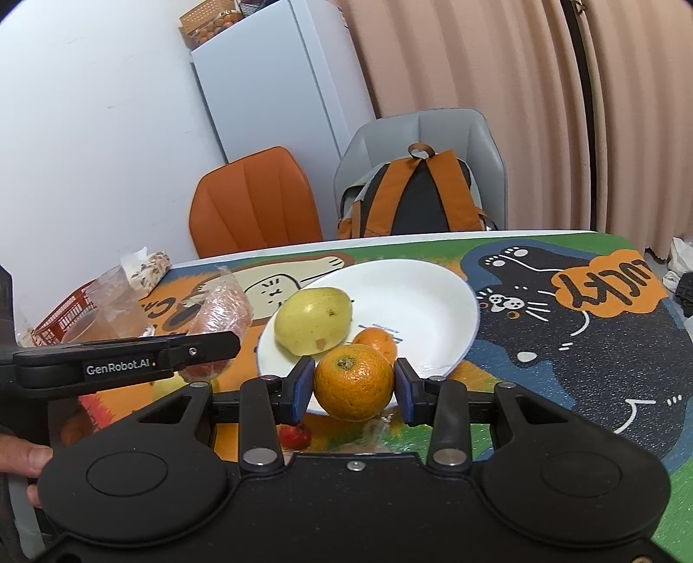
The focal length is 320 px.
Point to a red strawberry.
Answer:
(295, 435)

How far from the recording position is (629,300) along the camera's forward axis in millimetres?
248

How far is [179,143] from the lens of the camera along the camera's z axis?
3.261 feet

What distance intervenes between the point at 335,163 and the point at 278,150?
0.699ft

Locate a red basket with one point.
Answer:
(56, 321)

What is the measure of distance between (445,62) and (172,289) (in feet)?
4.439

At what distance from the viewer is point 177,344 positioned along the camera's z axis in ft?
0.497

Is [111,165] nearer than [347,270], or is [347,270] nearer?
[347,270]

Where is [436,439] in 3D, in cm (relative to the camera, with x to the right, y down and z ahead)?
(1.8, 3.4, 6.5)

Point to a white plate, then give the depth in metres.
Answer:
[416,299], 0.333 metres

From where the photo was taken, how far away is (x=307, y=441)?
0.231m

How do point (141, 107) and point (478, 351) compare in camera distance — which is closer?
point (478, 351)

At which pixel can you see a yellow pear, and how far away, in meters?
(314, 321), 0.286 meters

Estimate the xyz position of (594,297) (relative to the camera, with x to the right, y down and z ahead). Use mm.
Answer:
(251, 12, 272)

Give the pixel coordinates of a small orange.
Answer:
(381,340)

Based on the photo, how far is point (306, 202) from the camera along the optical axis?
104.5 cm

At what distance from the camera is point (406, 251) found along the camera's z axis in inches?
18.04

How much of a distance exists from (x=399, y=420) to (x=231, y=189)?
1093 mm

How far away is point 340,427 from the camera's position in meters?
0.242

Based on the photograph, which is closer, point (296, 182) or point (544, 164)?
point (296, 182)

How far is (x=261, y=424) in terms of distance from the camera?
69 mm

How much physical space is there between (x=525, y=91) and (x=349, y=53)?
768 mm
